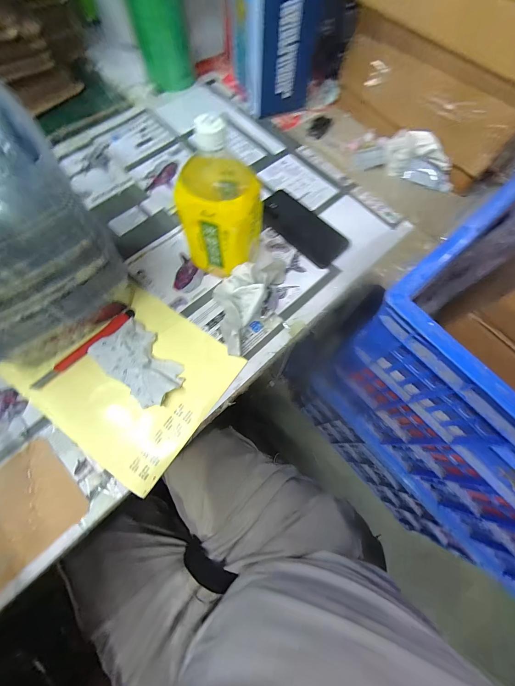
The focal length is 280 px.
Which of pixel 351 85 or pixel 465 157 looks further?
pixel 351 85

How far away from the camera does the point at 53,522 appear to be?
38.4 cm

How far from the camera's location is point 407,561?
93.7cm

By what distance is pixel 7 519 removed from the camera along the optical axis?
13.28 inches

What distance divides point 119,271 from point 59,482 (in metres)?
0.306

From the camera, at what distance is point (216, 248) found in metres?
0.367

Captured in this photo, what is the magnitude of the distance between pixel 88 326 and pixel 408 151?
0.613 m

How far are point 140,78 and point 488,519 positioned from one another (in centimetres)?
110.8

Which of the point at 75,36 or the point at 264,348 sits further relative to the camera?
the point at 75,36

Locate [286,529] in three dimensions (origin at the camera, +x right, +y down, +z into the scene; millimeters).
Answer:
(44, 289, 431)

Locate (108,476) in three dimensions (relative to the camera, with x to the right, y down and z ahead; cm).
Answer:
(-17.8, 15.9, 33.2)

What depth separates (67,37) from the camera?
547 millimetres

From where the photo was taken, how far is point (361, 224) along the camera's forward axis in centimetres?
48.7

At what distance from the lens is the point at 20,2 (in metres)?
0.469

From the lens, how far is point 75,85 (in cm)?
56.4

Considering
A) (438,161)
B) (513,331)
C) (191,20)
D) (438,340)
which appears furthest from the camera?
(191,20)

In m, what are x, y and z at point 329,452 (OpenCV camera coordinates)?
(0.270, 0.414, 1.049)

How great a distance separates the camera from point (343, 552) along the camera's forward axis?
414 millimetres

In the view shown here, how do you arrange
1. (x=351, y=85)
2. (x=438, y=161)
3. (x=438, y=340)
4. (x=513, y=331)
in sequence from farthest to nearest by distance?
(x=351, y=85) > (x=438, y=161) > (x=513, y=331) > (x=438, y=340)

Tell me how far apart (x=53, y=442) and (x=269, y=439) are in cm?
91.1

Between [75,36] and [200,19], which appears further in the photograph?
[200,19]

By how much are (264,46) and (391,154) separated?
28.5 cm

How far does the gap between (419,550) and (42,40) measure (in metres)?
1.618
